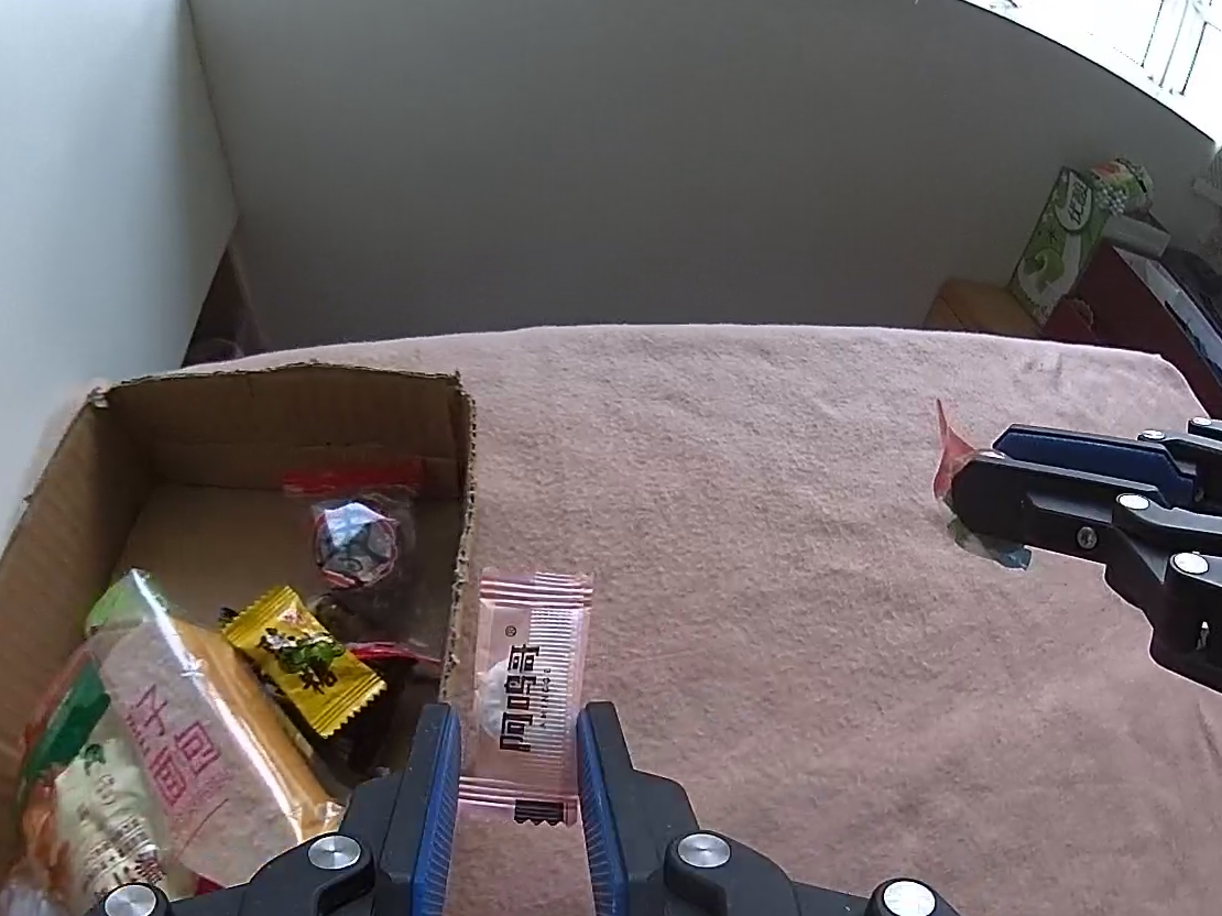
On screen, relative to the cardboard box near <166, 469>, is the pink sachet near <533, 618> up or down?
Down.
Is the cardboard box near <166, 469> farther from or closer to the camera than the pink sachet? State which.
Farther.
The pink sachet stays put while the pink cloth near <863, 698> is moved to it. Is that move closer to the camera or farther from the camera?
Closer.
Keeping the cardboard box near <166, 469> where it is, which way must the pink sachet be moved to reach it, right or left?
Left.
Down or up: in the picture, where is the cardboard box near <166, 469> compared with the pink cloth near <863, 698>?
Up.
Across the image, toward the pink cloth near <863, 698>, which way does the cardboard box near <166, 469> need to go? Left or right?
Right.
